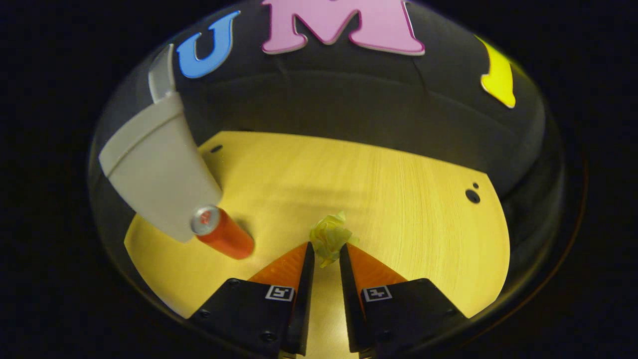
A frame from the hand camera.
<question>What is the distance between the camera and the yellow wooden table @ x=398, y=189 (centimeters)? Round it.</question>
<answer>The camera is 36 cm from the yellow wooden table @ x=398, y=189.</answer>
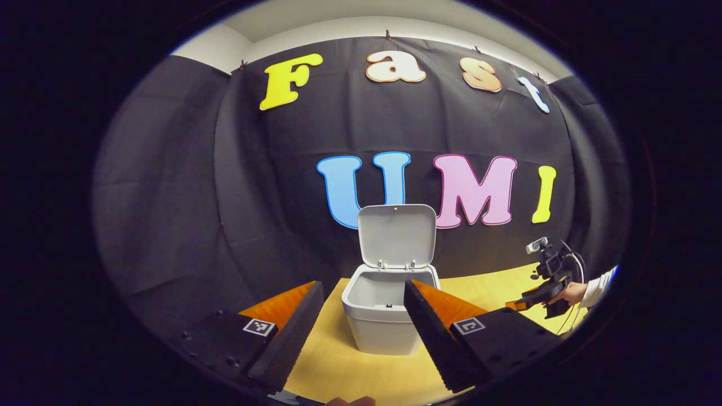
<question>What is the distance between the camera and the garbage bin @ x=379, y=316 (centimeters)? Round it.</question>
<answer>The camera is 30 cm from the garbage bin @ x=379, y=316.</answer>
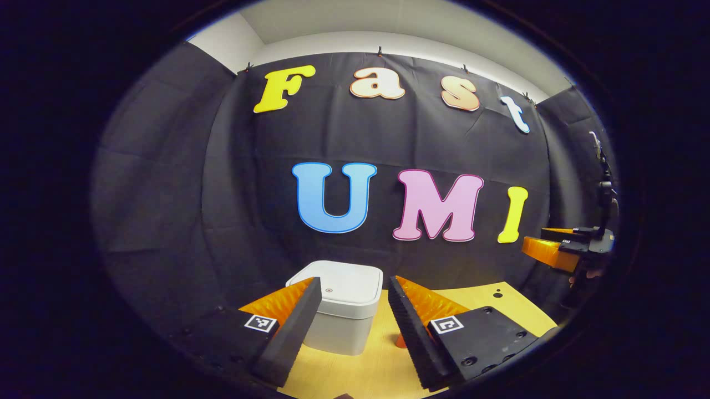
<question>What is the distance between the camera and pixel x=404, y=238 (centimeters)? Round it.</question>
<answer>The camera is 70 cm from pixel x=404, y=238.</answer>
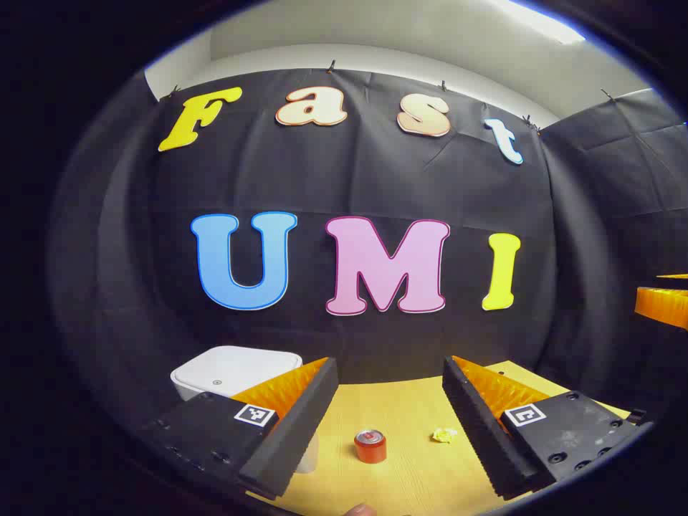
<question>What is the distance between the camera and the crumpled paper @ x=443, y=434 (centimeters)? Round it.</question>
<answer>The camera is 39 cm from the crumpled paper @ x=443, y=434.</answer>
